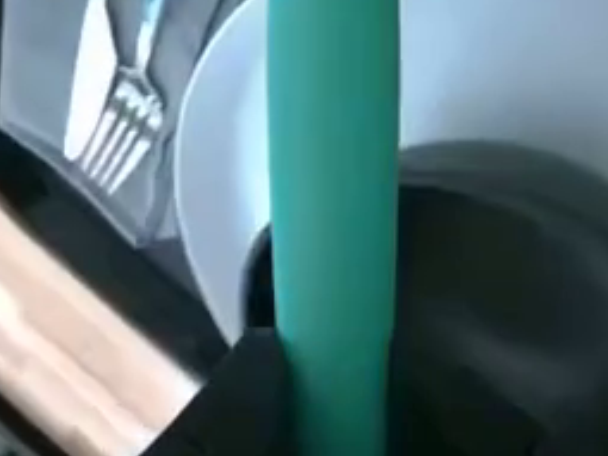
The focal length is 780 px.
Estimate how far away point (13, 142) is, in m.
0.420
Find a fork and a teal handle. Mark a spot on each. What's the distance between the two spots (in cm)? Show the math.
Fork: pixel (118, 127), depth: about 35.3 cm
Teal handle: pixel (337, 201), depth: about 8.5 cm
Offset across the image: about 8.6 cm
Depth offset = 35.3 - 8.5 = 26.8 cm
Distance = sqrt(offset across the image^2 + depth offset^2) = sqrt(8.6^2 + 26.8^2) = 28.1 cm
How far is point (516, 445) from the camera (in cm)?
7.1
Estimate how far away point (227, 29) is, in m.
0.266
